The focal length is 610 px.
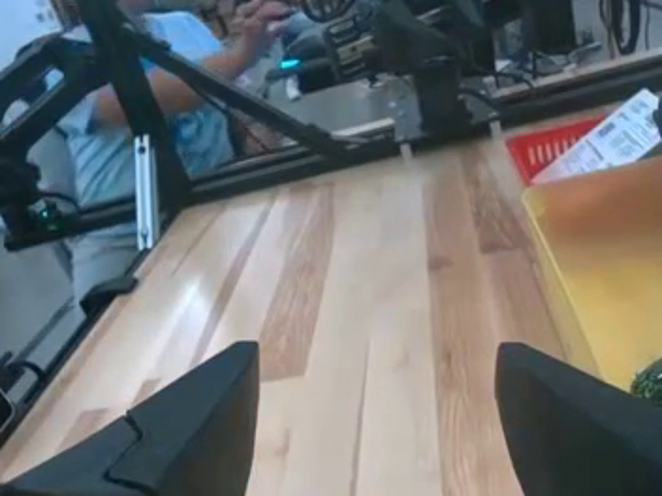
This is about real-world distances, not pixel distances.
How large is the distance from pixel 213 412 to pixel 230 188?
74.5 cm

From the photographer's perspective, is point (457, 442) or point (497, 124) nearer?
point (457, 442)

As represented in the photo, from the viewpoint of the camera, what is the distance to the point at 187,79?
74.7cm

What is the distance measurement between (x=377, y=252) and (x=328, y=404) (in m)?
0.19

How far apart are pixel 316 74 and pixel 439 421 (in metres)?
0.98

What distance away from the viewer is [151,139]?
773 millimetres

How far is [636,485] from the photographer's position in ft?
0.22

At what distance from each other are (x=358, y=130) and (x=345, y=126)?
0.02 metres

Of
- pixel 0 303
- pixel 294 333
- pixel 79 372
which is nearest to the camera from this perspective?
pixel 294 333

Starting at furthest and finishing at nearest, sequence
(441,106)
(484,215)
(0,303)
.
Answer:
(0,303) > (441,106) > (484,215)

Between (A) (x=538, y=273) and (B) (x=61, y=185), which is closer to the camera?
(A) (x=538, y=273)

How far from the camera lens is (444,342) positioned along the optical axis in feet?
1.31

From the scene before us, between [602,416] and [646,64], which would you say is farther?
[646,64]

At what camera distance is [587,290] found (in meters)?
0.40

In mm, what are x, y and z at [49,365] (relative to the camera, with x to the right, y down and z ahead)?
(-249, 104, 531)

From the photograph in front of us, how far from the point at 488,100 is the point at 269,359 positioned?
452 mm

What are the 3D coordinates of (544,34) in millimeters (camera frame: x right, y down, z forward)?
(199, -199, 573)

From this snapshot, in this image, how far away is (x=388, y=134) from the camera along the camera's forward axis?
2.460ft

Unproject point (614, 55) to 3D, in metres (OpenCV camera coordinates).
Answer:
(0.327, -0.223, 0.711)

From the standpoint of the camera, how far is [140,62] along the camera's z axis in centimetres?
74.7

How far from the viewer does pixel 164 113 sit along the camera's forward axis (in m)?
0.79

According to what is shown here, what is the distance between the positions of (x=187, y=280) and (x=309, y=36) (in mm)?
750

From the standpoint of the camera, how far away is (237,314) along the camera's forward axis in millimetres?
513
